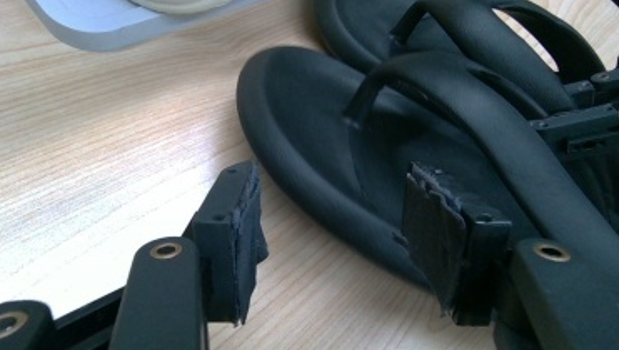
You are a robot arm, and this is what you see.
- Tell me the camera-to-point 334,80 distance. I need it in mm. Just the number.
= 201
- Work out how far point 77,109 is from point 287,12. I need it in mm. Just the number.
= 139
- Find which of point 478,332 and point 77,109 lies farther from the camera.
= point 478,332
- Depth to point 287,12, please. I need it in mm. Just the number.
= 232
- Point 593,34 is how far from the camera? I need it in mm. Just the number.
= 387
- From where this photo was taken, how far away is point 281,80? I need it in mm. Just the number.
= 182
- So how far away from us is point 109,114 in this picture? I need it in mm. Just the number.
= 159
